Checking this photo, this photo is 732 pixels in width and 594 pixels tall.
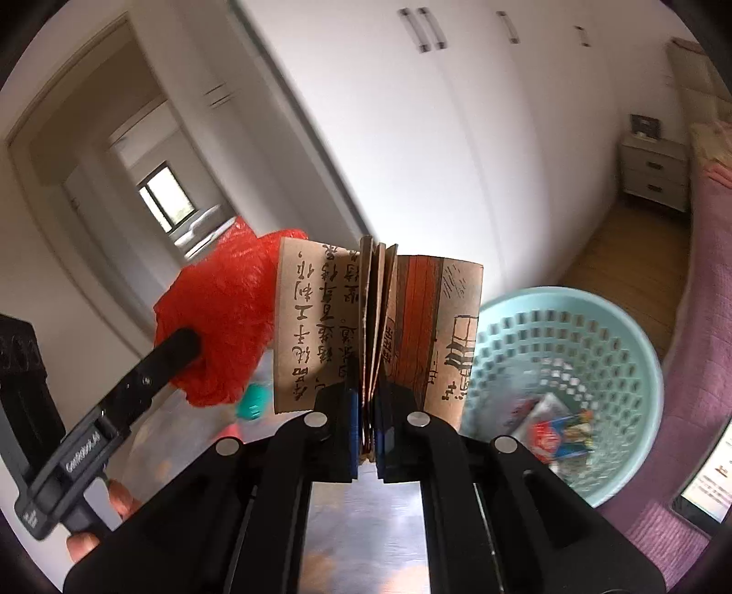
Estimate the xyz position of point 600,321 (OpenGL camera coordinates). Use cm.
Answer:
(26.7, -2.9, -23.6)

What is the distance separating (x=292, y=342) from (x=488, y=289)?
78.9 cm

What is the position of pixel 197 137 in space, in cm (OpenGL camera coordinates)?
(-57.6, 54.6, -72.8)

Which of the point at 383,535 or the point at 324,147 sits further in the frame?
the point at 324,147

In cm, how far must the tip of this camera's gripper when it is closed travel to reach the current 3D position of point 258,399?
26.6

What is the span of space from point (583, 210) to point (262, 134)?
1.349 meters

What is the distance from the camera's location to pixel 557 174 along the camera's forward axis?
783 mm

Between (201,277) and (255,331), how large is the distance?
0.041m

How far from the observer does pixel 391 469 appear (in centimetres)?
6.7

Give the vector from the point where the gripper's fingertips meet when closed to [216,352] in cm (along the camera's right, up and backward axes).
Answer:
(-7.8, 0.7, 0.0)

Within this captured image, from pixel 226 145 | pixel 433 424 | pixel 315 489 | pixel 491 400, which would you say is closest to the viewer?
pixel 433 424

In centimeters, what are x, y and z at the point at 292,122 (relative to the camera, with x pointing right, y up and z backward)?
(-13.0, 30.9, -42.0)

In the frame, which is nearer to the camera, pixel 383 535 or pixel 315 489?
pixel 383 535

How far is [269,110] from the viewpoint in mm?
475

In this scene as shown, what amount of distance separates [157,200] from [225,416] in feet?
16.460

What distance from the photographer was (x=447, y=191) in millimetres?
582

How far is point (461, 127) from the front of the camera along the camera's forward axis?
1.764ft

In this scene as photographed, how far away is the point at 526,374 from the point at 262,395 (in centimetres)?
37.1

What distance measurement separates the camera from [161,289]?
183.2 cm

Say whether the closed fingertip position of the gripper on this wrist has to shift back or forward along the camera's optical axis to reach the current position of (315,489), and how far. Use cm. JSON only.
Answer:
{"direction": "forward", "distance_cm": 9.3}

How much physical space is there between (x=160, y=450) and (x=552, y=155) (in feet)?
4.353

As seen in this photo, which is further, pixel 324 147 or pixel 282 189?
pixel 282 189

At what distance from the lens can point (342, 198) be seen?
0.512 metres

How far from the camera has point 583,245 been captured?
1.081 m

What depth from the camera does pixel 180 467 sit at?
0.292m

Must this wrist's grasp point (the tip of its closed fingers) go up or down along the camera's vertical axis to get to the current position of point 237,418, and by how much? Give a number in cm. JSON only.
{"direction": "down", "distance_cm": 12.9}

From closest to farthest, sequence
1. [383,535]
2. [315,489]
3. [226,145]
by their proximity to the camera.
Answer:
[383,535] → [315,489] → [226,145]
